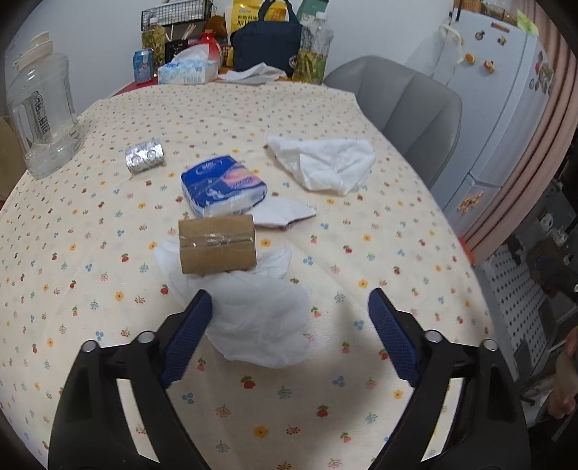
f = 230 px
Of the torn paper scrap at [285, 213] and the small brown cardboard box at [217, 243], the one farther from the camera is the torn paper scrap.
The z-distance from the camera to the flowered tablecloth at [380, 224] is 205 mm.
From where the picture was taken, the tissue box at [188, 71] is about 379 mm away.
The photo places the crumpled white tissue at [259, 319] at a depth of 115 mm.
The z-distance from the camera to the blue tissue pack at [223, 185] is 159 mm.
